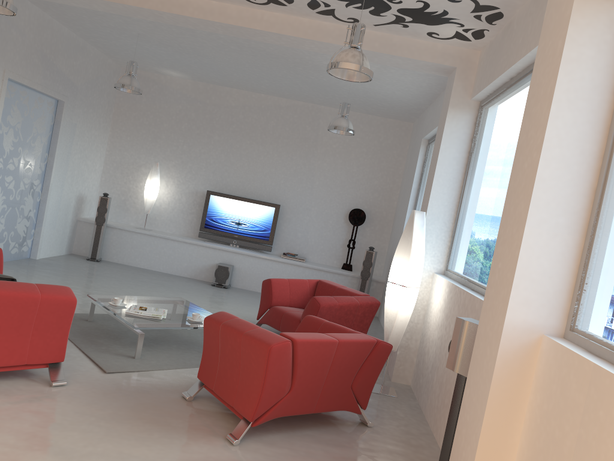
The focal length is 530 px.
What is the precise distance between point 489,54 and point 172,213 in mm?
6627

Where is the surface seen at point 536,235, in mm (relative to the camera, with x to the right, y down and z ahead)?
(1158, 23, 2678)

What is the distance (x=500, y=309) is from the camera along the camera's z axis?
9.17ft

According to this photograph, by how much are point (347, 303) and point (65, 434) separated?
10.9 feet

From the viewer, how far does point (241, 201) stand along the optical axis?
962cm

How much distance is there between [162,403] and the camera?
385 cm

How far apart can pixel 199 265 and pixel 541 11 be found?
6.96m

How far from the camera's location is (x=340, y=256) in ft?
32.2

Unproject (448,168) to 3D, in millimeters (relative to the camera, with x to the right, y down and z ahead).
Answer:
(1447, -630, 5448)

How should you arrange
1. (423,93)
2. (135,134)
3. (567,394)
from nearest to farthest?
(567,394)
(423,93)
(135,134)

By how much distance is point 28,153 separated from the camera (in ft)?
25.1

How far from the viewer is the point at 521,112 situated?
163 inches

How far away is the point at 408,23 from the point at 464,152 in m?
1.40

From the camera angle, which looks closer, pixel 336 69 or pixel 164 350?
pixel 336 69

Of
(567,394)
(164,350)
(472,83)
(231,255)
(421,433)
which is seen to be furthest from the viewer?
(231,255)

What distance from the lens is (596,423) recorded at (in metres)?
2.07

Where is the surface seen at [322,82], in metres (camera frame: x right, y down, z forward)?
(0.24, -2.23, 8.01)

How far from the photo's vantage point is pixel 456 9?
4.54m

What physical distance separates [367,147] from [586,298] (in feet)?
24.3

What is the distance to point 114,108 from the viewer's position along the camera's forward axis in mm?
9910

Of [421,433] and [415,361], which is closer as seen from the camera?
[421,433]

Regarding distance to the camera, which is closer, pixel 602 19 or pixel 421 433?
pixel 602 19

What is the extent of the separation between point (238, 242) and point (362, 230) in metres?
2.27
